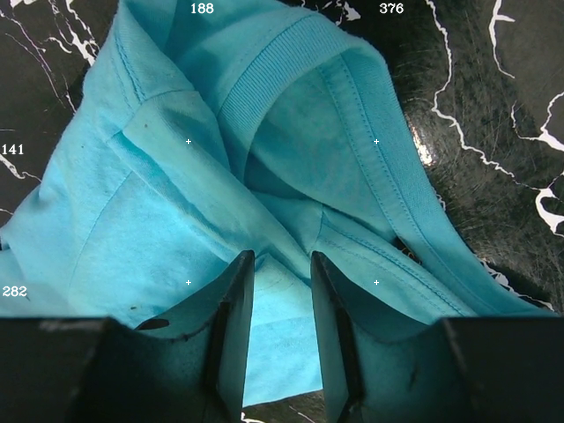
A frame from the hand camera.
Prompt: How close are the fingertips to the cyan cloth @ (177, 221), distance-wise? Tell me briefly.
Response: About 0.052 metres from the cyan cloth @ (177, 221).

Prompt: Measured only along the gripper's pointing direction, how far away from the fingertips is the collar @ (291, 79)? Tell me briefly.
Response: Approx. 0.027 metres.

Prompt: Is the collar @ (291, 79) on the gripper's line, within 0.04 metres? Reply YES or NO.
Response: NO

